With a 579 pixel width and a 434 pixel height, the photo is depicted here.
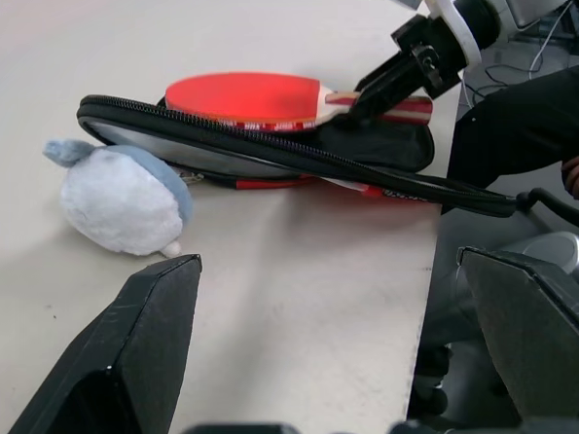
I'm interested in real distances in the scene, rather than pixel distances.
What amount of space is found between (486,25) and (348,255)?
179mm

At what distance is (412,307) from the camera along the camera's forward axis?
0.216 m

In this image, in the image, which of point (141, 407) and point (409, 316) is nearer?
point (141, 407)

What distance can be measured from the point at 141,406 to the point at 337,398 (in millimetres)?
140

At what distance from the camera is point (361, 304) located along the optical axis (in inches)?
8.58

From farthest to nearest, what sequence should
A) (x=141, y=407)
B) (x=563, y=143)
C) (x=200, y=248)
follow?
(x=563, y=143) → (x=200, y=248) → (x=141, y=407)

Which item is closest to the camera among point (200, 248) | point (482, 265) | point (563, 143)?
point (482, 265)

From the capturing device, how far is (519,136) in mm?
833

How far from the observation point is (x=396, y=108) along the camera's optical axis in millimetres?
316

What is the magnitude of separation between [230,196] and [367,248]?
102mm

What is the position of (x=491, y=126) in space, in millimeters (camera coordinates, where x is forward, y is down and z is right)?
(847, -203, 451)

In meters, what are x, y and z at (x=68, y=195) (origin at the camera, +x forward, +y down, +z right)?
(0.203, -0.012, -0.117)

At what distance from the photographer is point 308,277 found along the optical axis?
8.94 inches

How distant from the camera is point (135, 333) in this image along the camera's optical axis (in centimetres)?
6.4

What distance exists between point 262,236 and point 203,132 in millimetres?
109

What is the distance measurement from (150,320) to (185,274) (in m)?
0.025

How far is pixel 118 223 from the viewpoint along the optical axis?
0.204 meters

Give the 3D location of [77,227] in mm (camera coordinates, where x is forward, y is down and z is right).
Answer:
(211, 6, -117)

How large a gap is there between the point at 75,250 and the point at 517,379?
0.799 feet

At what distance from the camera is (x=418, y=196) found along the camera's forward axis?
193mm

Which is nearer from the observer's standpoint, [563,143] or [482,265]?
[482,265]

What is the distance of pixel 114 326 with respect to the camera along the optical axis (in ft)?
0.212

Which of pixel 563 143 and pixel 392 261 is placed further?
pixel 563 143
